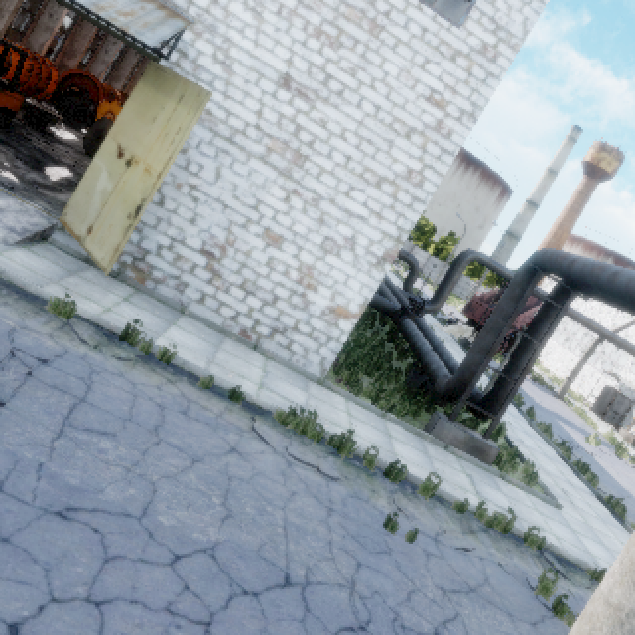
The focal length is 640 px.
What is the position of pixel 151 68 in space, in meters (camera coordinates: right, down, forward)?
(-3.25, -5.13, 13.42)

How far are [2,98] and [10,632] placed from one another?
18743 millimetres

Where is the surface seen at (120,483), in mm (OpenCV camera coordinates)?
(-2002, 1723, 7362)

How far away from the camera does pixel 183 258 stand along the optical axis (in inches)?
570

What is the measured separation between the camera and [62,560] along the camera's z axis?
593cm

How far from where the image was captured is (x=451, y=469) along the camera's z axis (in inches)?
542

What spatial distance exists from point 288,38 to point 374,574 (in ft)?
35.1

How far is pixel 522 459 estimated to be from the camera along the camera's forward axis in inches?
700

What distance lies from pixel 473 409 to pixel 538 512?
10.1 ft

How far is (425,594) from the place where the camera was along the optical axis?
8.30 meters

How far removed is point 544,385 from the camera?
4248 cm

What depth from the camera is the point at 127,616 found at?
568cm

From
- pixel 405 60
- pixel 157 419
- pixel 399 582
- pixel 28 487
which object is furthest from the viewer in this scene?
pixel 405 60

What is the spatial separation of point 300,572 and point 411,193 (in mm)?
9104

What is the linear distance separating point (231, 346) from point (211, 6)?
278 inches

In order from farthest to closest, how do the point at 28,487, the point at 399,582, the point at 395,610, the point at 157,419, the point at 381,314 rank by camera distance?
the point at 381,314 → the point at 157,419 → the point at 399,582 → the point at 395,610 → the point at 28,487

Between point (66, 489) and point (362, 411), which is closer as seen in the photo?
point (66, 489)

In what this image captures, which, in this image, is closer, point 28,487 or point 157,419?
point 28,487

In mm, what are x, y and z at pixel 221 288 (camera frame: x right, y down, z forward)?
(-1984, -696, 14607)

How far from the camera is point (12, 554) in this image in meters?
5.74

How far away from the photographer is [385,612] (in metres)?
7.50

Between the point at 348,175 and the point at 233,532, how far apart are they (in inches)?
345

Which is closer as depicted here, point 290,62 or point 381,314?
point 290,62
